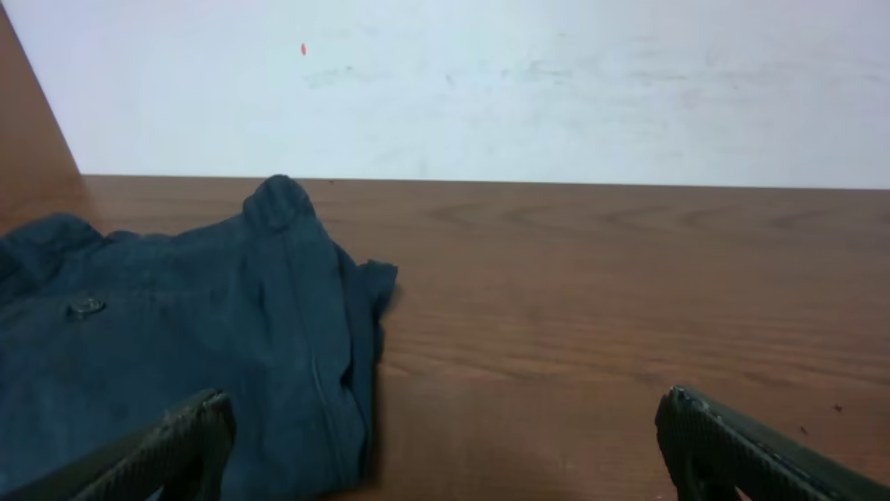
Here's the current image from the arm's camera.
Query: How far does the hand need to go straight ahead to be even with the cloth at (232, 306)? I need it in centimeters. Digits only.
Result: 17.0
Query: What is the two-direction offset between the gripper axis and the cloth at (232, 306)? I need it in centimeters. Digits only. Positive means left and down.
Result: +13.6, +8.6
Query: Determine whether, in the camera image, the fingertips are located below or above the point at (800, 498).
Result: above
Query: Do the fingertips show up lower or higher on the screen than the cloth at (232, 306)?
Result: lower
